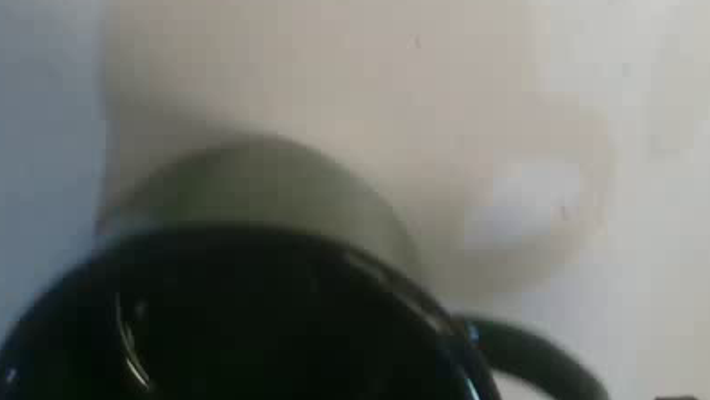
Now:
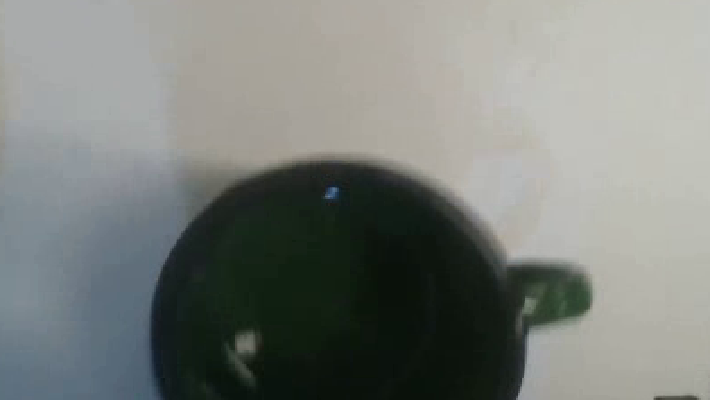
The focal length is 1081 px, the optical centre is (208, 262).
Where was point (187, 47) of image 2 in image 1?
out of view
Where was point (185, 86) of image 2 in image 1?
out of view
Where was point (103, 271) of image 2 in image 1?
out of view
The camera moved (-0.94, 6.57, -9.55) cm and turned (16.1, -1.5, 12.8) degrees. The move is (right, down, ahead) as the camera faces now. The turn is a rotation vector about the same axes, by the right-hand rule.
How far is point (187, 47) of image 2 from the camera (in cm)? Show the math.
Match in image 1: out of view, so can't triangulate
Depth ~ 33.9 cm
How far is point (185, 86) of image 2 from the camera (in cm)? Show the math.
Match in image 1: out of view, so can't triangulate
Depth ~ 34.0 cm
